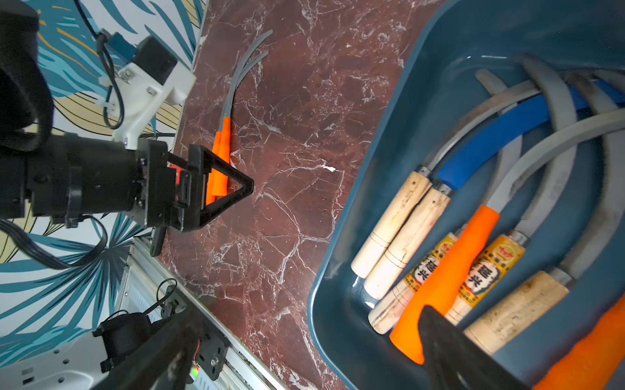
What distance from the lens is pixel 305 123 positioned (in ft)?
1.121

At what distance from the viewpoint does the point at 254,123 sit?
0.398m

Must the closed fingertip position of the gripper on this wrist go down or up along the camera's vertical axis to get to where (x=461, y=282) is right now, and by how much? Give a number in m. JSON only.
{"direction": "down", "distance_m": 0.025}

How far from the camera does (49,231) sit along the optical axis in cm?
45.8

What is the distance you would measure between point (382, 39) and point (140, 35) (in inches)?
20.82

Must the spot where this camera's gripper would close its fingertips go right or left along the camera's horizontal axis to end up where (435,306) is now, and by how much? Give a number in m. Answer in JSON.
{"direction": "right", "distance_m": 0.115}

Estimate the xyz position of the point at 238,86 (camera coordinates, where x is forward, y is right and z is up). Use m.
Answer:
(0.429, -0.134, 0.191)

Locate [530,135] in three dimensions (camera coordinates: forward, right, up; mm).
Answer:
(206, 210, 49)

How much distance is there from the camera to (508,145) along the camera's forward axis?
0.206 m

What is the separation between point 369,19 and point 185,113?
432 millimetres

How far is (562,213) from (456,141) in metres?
0.102

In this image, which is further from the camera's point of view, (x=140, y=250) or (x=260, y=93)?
(x=140, y=250)

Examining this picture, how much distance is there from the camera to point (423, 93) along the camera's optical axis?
237mm

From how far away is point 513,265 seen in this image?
20.5 centimetres

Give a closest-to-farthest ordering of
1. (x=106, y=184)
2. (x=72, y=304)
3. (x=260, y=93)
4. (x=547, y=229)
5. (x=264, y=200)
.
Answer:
1. (x=106, y=184)
2. (x=547, y=229)
3. (x=264, y=200)
4. (x=260, y=93)
5. (x=72, y=304)

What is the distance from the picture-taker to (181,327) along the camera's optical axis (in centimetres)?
8.2

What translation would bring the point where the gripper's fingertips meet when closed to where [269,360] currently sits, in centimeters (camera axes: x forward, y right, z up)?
(24.5, -5.8, -19.4)

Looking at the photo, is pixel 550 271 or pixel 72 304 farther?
pixel 72 304

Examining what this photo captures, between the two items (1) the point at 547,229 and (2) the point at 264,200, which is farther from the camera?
(2) the point at 264,200

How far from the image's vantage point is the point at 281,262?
34.5 centimetres

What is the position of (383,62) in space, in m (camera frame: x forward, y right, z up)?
(0.288, 0.101, 0.158)

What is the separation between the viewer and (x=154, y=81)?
18.8cm

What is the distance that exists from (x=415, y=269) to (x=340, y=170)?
145 mm

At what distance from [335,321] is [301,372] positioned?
0.125 m

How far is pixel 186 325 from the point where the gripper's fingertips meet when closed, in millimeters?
48

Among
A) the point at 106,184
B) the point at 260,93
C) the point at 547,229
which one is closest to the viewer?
the point at 106,184

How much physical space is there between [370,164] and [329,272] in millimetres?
114
